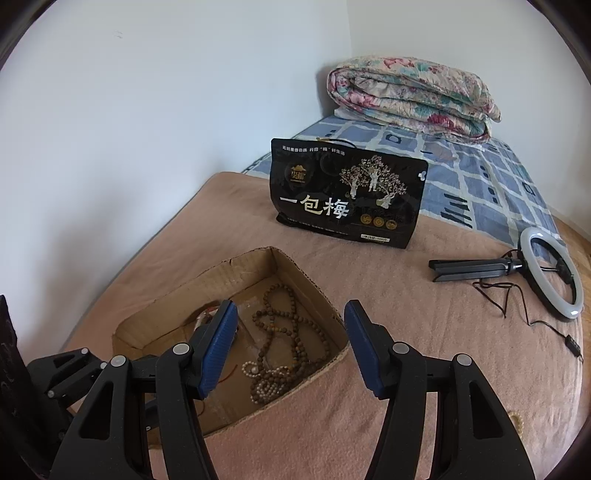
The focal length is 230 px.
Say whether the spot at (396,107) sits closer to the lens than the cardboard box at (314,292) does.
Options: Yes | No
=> No
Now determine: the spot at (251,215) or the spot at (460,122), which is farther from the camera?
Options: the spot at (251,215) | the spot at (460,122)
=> the spot at (460,122)
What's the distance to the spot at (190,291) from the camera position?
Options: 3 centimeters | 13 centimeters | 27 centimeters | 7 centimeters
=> 27 centimeters
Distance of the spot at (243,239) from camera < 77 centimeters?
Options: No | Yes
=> Yes
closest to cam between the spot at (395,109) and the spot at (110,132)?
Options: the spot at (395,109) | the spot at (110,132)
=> the spot at (110,132)
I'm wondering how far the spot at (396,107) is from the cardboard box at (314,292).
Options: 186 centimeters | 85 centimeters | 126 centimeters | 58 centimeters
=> 85 centimeters
